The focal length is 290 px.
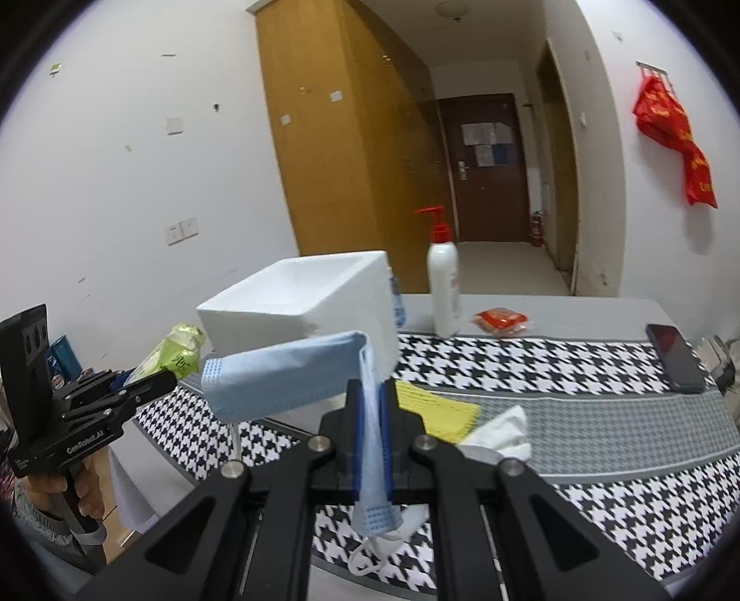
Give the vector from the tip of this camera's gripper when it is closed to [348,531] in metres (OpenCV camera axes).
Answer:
(-0.020, 0.146, 0.058)

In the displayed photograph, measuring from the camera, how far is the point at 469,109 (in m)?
2.73

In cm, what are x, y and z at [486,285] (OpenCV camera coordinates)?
(101.2, -26.1, 233.3)

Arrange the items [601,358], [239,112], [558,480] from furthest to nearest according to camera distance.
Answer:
[239,112] → [601,358] → [558,480]

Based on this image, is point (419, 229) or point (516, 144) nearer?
point (419, 229)

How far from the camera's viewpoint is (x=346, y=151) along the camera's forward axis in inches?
51.03

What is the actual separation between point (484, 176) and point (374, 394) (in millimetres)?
3794

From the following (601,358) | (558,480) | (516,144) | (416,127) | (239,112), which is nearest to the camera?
(558,480)

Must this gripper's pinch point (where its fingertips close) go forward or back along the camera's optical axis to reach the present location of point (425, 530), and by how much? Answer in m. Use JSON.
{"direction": "forward", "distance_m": 0.048}

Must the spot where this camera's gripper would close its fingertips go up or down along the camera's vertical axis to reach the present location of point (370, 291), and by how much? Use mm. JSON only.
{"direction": "up", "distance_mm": 61}

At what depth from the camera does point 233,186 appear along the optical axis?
122.7 cm

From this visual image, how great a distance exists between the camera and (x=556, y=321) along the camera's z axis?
0.39 metres

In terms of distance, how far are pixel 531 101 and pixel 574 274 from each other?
2159 millimetres

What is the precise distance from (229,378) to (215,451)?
0.832 feet

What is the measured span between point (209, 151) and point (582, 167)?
7.009ft

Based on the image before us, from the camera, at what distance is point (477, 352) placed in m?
0.38

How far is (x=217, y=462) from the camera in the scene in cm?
26.9

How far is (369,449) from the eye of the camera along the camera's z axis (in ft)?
0.31

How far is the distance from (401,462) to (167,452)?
0.39m

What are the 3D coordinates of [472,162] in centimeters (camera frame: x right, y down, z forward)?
(130.2, -194.5, 309.1)

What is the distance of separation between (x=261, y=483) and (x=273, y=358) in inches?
2.51

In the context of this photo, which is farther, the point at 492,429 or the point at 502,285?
the point at 502,285

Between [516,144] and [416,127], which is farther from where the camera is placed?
[516,144]

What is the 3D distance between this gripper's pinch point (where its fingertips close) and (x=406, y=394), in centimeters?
19.2

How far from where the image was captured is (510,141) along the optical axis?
2728mm

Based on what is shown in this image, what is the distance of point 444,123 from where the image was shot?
2956mm

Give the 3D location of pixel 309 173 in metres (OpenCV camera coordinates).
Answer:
(-0.346, -0.801, 1.441)
